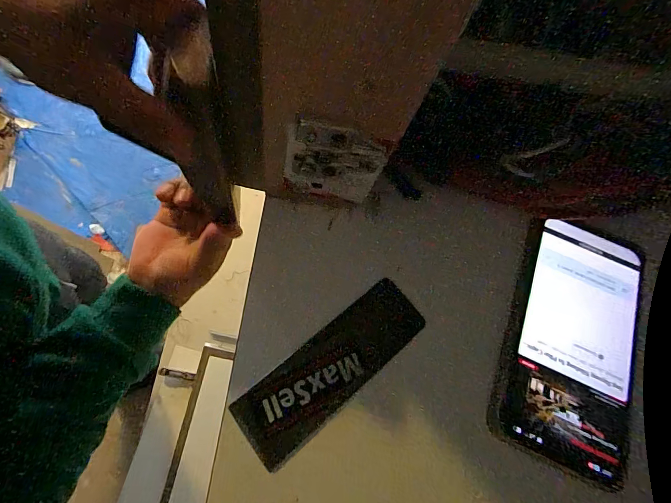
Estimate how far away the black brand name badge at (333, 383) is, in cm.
23.1
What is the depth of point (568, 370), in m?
0.23
